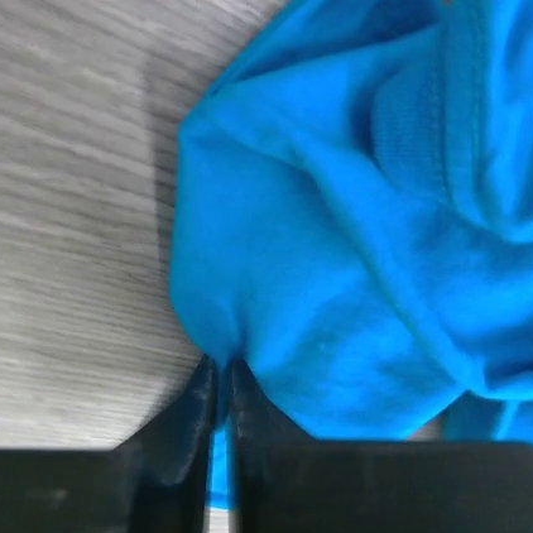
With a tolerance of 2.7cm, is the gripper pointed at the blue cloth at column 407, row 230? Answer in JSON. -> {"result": false}
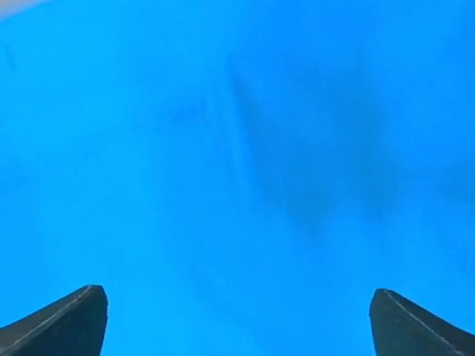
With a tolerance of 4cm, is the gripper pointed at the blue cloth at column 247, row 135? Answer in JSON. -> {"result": false}
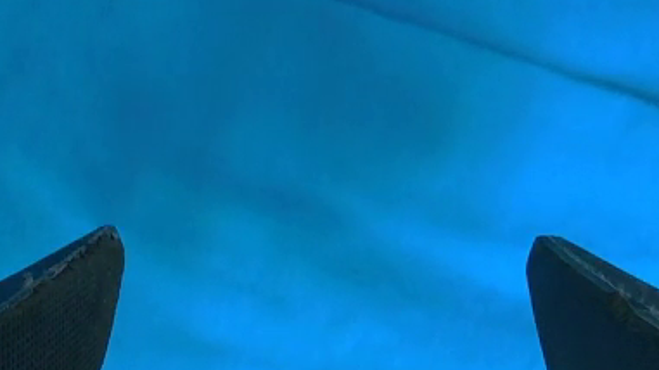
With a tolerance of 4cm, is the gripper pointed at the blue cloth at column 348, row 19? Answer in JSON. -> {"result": true}
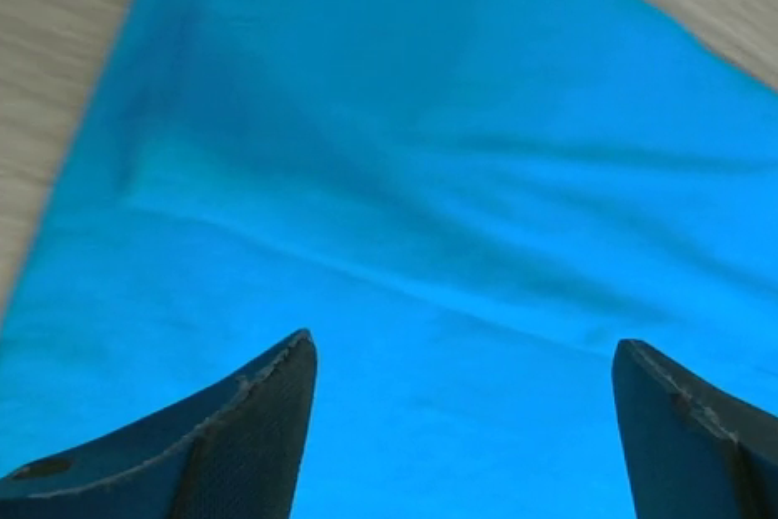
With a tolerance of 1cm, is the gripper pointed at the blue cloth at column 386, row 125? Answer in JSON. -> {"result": false}
